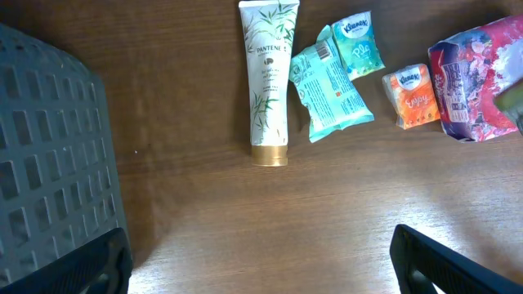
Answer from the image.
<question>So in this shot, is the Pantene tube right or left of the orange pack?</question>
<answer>left</answer>
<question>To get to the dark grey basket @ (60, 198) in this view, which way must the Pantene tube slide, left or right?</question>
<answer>left</answer>
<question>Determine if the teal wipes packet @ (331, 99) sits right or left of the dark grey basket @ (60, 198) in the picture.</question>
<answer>right</answer>
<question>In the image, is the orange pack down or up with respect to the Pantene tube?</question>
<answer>down</answer>
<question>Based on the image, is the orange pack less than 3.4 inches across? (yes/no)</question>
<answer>Yes</answer>
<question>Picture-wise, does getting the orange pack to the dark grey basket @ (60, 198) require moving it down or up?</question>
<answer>down</answer>
